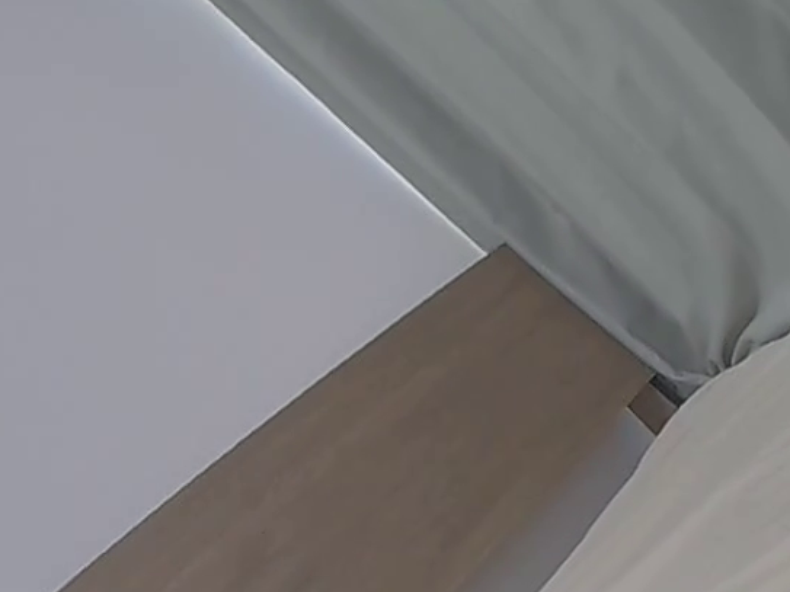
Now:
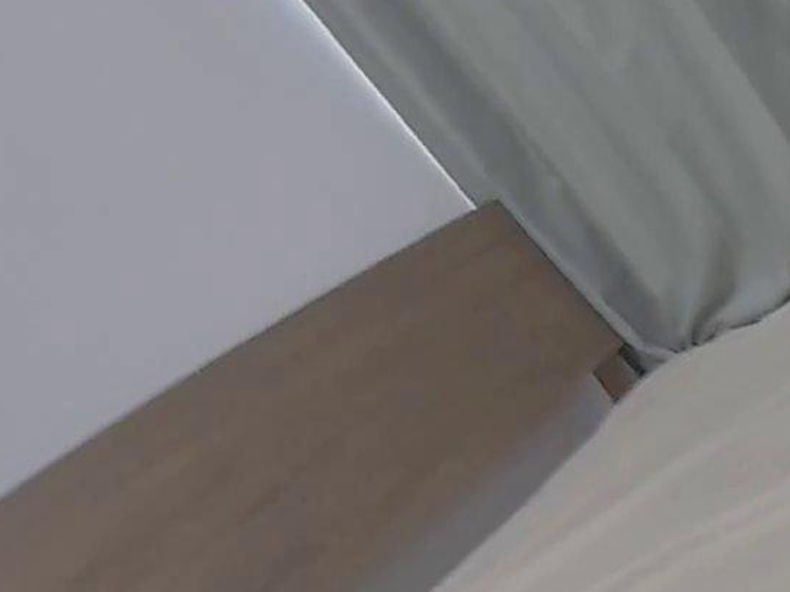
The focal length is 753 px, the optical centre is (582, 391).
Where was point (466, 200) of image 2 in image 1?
[475, 247]
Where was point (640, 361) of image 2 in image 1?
[675, 389]
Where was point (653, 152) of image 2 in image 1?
[654, 173]
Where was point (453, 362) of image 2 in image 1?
[480, 417]
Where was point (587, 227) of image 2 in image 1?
[600, 260]
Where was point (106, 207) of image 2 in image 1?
[114, 306]
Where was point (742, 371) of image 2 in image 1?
[773, 391]
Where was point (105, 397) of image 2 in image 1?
[133, 497]
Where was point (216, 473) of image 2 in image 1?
[249, 561]
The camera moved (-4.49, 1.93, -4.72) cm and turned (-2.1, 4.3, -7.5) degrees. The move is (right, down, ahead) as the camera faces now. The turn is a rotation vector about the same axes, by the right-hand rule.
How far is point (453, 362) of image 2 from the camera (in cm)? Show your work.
Same point in image 1: (480, 417)
Lens distortion: small
With the camera's turn undone = (480, 417) rotated by (2.1, -4.3, 7.5) degrees = (421, 372)
Parallax in x = 421 - 453 = -32 px
Pixels from centre = 421 - 582 = -161 px
Depth = (focal length × move right - pixels from centre × move ahead) / parallax = (753 × (-4.49) - (-161) × (-4.72)) / (-32) = (-3380.97 - 759.92) / (-32) = -4140.89 / (-32) = 129.4 cm
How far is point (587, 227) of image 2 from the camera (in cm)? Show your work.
Same point in image 1: (600, 260)
Lens distortion: small
With the camera's turn undone = (600, 260) rotated by (2.1, -4.3, 7.5) degrees = (562, 231)
Parallax in x = 562 - 587 = -25 px
Pixels from centre = 562 - 582 = -20 px
Depth = (focal length × move right - pixels from centre × move ahead) / parallax = (753 × (-4.49) - (-20) × (-4.72)) / (-25) = (-3380.97 - 94.4) / (-25) = -3475.37 / (-25) = 139.0 cm
